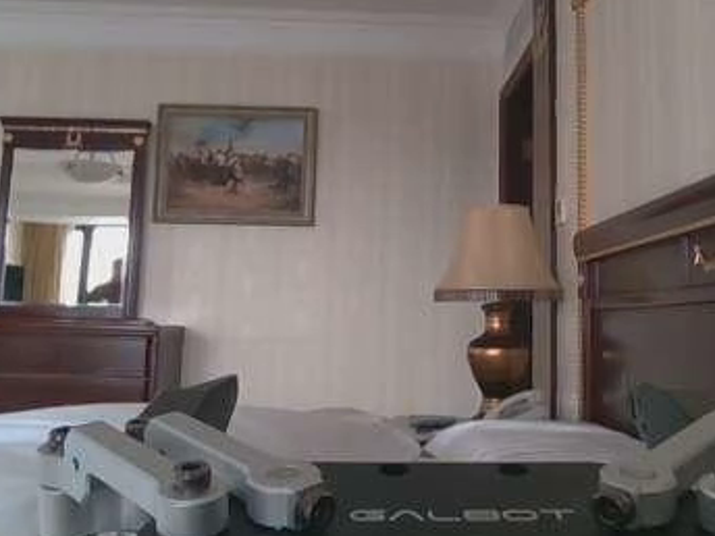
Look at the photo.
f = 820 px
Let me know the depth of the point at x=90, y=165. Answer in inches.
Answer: 160.6 in
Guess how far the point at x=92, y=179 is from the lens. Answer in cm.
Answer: 407.7 cm
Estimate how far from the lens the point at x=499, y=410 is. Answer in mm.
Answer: 2459 mm
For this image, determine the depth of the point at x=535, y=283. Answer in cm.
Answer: 264.1 cm
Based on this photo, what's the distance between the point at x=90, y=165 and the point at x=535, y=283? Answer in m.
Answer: 2.456 m
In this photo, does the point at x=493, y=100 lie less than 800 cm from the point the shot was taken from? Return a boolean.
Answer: true
